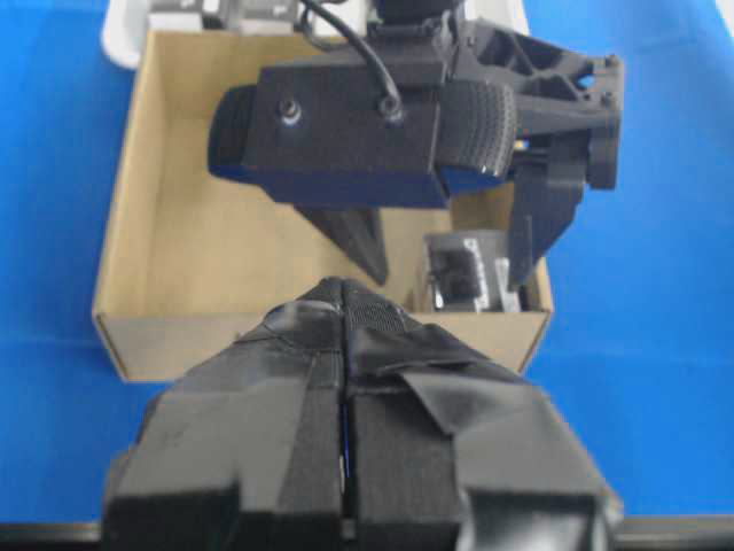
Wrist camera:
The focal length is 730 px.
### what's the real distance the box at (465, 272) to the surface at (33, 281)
9.9 inches

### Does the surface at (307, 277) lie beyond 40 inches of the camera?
no

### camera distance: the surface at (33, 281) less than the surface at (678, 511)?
no

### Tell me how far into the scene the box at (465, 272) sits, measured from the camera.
Close to 15.2 inches.

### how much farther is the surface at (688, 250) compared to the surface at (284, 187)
I'd say 7.7 inches.

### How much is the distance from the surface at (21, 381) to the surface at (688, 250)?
I'd say 16.1 inches.

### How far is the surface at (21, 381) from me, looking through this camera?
Maybe 15.5 inches.

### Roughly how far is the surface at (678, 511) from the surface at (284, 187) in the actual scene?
Approximately 10.5 inches.

